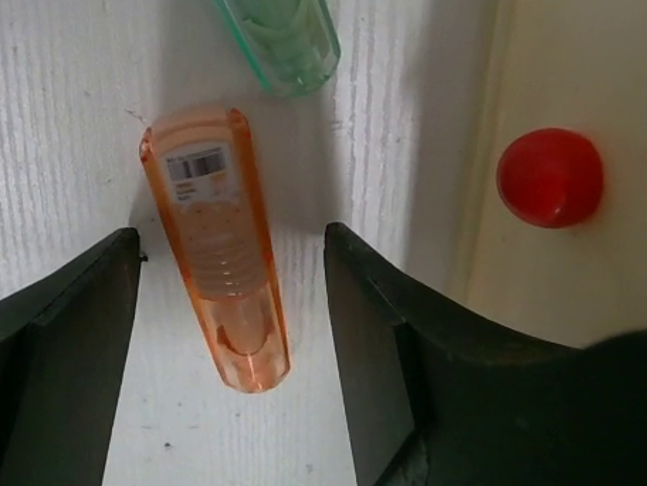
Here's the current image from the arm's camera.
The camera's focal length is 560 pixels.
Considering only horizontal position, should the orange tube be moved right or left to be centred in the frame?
right
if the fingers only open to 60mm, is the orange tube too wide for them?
Nope
